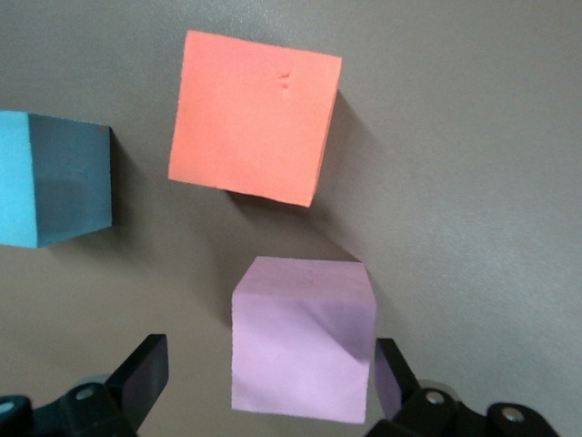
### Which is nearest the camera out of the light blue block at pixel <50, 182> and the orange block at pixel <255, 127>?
The orange block.

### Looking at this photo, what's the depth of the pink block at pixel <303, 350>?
156 mm.

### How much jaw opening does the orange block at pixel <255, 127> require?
62 mm.

